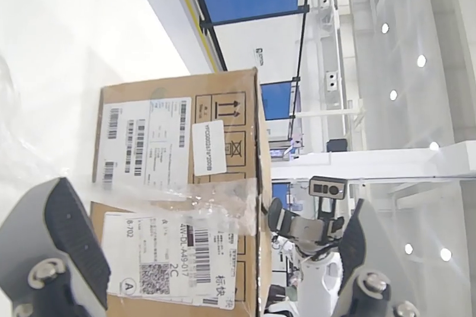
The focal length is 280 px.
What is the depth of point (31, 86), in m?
0.210
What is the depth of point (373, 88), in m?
6.097
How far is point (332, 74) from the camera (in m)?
6.255
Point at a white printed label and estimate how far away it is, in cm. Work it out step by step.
Position in the image: (142, 137)
Edges: (142, 185), (145, 100)
Size in the image = sqrt((145 - 142)^2 + (185 - 100)^2) = 85 px
Actual size ≈ 8.6 cm
Depth = focal length * actual size / size in the image = 280 * 8.6 / 85 = 28.3 cm
